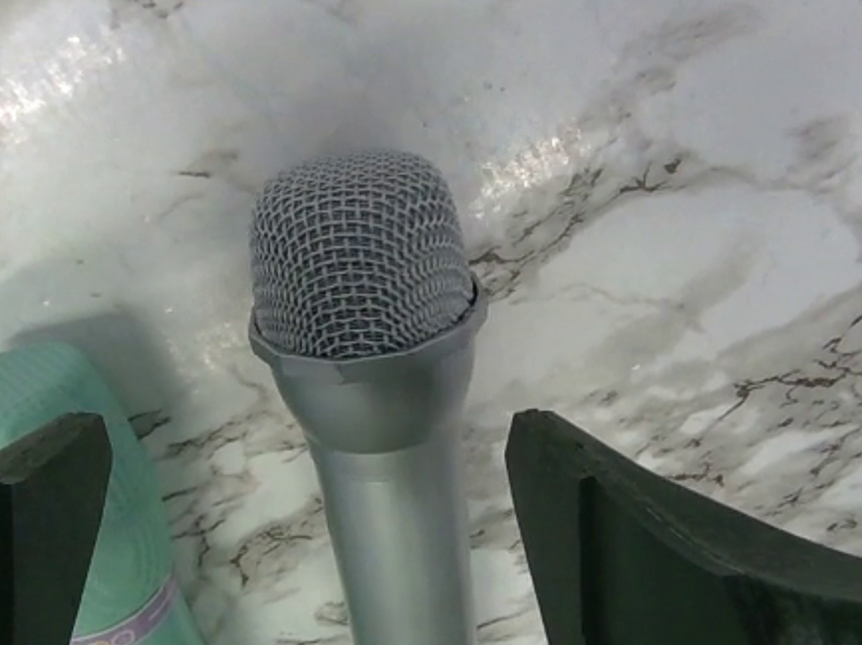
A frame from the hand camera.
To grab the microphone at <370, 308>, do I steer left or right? right
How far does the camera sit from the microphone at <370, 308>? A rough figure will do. ~15 cm
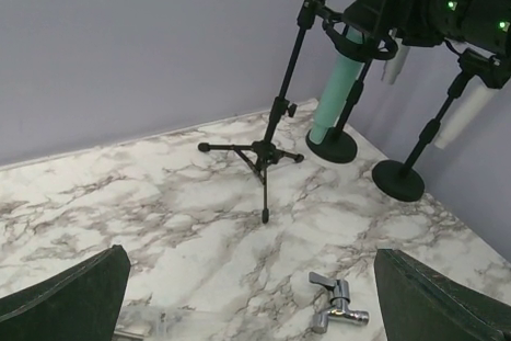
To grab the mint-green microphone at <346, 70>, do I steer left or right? right
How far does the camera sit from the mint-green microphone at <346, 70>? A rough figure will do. ~54 cm
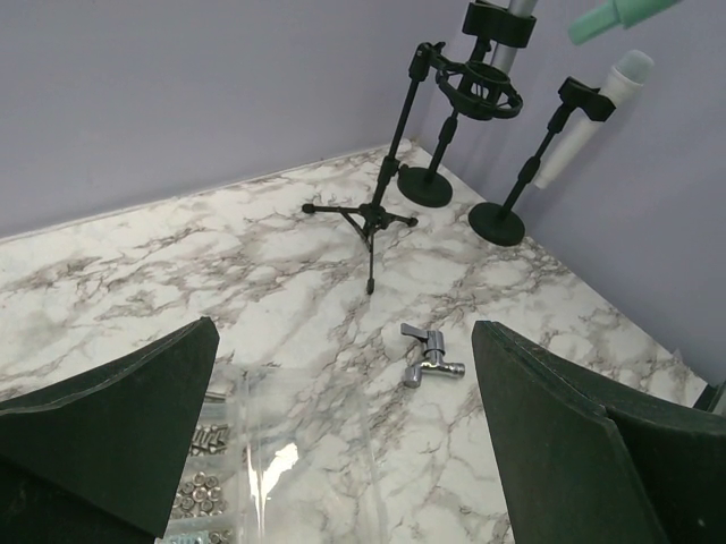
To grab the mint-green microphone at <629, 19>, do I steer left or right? right
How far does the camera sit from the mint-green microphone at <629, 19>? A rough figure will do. ~35 cm
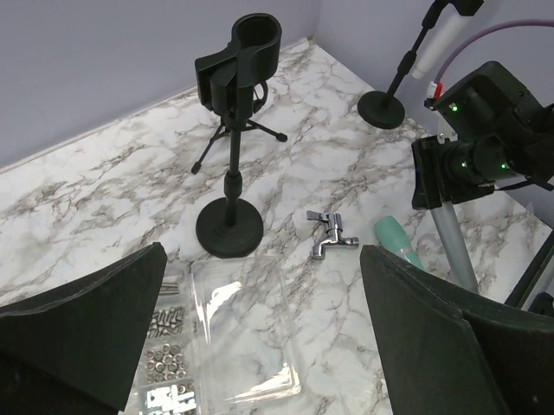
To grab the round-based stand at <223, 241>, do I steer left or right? left
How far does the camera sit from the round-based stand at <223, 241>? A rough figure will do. ~53 cm
